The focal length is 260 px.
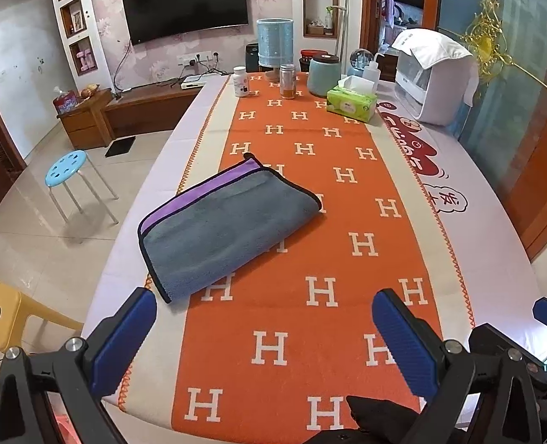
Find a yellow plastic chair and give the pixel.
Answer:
(8,317)

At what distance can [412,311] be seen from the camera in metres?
0.328

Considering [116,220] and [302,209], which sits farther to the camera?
[116,220]

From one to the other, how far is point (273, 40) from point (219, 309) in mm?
859

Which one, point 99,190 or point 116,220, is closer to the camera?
point 116,220

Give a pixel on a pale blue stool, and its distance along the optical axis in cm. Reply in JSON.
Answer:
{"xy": [65, 169], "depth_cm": 106.7}

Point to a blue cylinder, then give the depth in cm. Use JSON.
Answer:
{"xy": [274, 44], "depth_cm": 75.1}

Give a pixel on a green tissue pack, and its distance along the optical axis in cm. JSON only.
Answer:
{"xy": [352, 103], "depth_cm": 64.5}

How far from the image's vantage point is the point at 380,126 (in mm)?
662

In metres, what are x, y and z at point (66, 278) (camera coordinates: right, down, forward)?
(-1.242, 0.354, 1.161)

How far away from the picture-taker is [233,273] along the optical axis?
0.377 metres

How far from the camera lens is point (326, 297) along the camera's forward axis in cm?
35.0

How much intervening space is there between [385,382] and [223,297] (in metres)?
0.255

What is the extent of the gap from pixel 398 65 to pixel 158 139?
77.55 inches

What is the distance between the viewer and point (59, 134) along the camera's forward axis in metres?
2.373

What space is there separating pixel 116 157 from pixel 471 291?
2.407 meters

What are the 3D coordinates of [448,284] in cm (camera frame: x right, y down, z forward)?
(29.3, 10.4, 34.9)

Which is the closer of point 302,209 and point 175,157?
point 302,209

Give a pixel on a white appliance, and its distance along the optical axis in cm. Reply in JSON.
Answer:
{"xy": [433, 78], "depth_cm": 55.1}

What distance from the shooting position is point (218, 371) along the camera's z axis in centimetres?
28.3

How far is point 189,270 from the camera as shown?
1.171ft

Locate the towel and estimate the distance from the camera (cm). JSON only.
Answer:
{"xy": [221, 227], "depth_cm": 42.0}

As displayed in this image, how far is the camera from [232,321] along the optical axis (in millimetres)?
330
